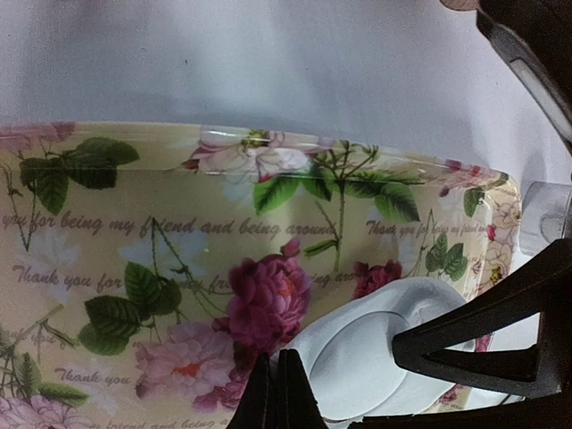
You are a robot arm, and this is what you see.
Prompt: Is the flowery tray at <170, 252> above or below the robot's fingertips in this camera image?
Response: In the camera image, the flowery tray at <170, 252> is above the robot's fingertips.

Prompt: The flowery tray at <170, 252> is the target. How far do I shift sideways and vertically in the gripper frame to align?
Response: Shift 0.031 meters to the left and 0.041 meters up.

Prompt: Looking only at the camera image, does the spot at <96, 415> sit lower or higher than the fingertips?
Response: The spot at <96, 415> is lower in the camera image.

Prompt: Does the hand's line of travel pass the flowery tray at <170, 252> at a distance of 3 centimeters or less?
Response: no

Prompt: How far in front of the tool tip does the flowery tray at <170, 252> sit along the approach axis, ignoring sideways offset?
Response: It's 0.006 meters.

